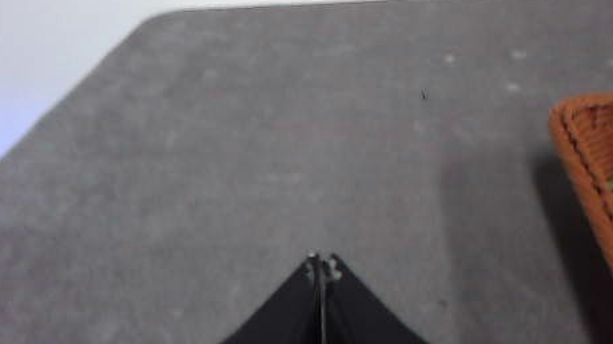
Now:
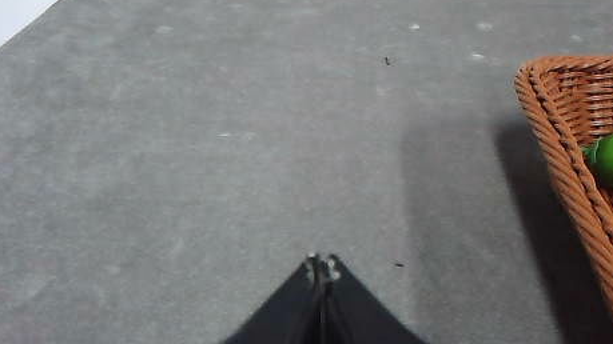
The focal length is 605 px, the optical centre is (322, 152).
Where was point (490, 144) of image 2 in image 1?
[528, 178]
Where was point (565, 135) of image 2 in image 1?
[598, 178]
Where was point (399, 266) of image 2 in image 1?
[443, 305]
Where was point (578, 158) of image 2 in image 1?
[611, 202]
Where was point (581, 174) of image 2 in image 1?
out of view
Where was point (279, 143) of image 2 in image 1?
[324, 184]
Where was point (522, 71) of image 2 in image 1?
[555, 111]
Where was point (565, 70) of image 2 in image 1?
[598, 108]
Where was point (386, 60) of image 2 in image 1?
[423, 95]
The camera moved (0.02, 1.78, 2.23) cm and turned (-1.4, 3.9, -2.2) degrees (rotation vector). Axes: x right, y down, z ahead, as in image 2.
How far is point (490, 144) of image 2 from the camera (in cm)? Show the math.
Match in image 1: (528, 178)
Lens distortion: small
Corrected for the turn = (528, 178) rotated by (1.4, -3.9, 2.2) degrees = (482, 170)
Shift in y = 170 - 144 = 26 px
Pixels from centre = 170 - 152 = 18 px
Depth = (focal length × move down - pixels from centre × move ahead) / shift = (605 × 1.78 - 18 × 2.23) / 26 = (1076.9 - 40.14) / 26 = 1036.76 / 26 = 39.9 cm
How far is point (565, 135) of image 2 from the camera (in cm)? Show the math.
Match in image 1: (598, 178)
Lens distortion: small
Corrected for the turn = (598, 178) rotated by (1.4, -3.9, 2.2) degrees = (549, 172)
Shift in y = 172 - 135 = 37 px
Pixels from centre = 172 - 152 = 20 px
Depth = (focal length × move down - pixels from centre × move ahead) / shift = (605 × 1.78 - 20 × 2.23) / 37 = (1076.9 - 44.6) / 37 = 1032.3 / 37 = 27.9 cm
